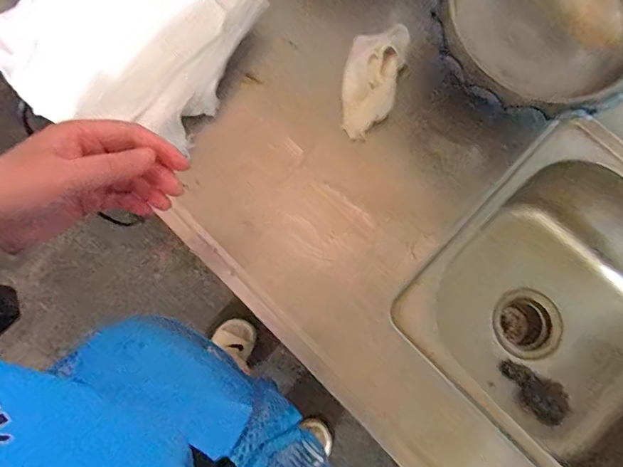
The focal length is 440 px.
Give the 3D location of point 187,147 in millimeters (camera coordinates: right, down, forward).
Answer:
(-149, -103, 532)

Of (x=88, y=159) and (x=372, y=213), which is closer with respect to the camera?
(x=88, y=159)

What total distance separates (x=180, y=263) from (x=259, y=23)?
2.714 feet

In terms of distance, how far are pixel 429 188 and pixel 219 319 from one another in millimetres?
879

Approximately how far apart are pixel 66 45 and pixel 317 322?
1.463 feet

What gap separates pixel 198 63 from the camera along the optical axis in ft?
1.66

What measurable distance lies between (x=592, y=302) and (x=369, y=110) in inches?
19.25

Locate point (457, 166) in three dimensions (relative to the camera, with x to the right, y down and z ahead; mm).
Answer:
(178, -82, 541)

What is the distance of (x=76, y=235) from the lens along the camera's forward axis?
4.024 ft

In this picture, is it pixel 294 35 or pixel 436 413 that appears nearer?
pixel 436 413

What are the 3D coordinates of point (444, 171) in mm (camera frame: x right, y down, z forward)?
(162, -76, 539)

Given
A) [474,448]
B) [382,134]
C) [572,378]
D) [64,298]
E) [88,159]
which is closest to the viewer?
[88,159]

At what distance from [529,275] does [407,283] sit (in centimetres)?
37.6

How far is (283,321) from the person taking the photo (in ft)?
1.68

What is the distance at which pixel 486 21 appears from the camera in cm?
48.2

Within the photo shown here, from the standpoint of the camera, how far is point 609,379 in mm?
649

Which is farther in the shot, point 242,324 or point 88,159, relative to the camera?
point 242,324

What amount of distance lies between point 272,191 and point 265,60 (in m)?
0.18

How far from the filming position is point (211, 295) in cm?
125.8

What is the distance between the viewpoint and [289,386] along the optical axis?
1.19m

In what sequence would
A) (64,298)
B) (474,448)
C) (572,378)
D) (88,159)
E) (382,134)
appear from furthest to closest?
(64,298), (572,378), (382,134), (474,448), (88,159)

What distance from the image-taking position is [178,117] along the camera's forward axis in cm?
51.0

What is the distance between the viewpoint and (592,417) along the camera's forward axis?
632mm
